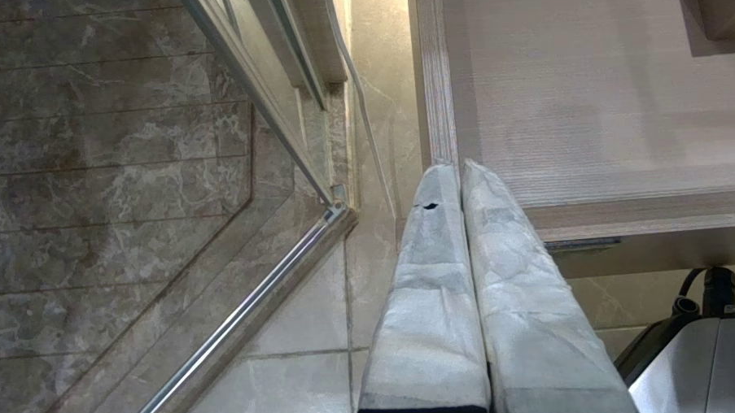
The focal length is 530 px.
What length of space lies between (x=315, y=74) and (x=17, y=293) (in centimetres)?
37.1

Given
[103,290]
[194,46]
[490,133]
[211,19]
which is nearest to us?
[211,19]

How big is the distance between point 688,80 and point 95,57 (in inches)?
23.88

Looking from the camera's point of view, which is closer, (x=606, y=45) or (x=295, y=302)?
(x=606, y=45)

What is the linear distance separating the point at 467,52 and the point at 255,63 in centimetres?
16.9

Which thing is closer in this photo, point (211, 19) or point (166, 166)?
point (211, 19)

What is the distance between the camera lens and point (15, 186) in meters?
0.580

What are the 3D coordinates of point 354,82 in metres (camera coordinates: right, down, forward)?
(-0.019, -0.142, 0.605)

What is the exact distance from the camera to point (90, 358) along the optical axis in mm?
526

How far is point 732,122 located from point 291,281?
0.408 metres

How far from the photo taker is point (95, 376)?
1.709 ft

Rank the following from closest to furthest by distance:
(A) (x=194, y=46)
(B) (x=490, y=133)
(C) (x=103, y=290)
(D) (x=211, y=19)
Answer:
(D) (x=211, y=19)
(B) (x=490, y=133)
(C) (x=103, y=290)
(A) (x=194, y=46)

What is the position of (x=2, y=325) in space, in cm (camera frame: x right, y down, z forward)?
(-36.5, 11.9, 54.2)

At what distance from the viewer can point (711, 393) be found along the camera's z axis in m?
0.312

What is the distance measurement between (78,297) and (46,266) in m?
0.049

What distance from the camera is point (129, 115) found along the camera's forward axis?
0.598 metres

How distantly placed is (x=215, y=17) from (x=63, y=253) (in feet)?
1.434

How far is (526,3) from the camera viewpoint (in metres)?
0.384

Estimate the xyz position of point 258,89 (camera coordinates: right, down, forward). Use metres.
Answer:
(-0.060, -0.062, 0.283)

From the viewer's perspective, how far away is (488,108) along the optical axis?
371 mm

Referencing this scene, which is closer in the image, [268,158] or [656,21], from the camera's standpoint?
[656,21]

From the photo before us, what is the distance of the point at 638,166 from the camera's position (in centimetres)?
35.2

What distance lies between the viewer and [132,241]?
555mm
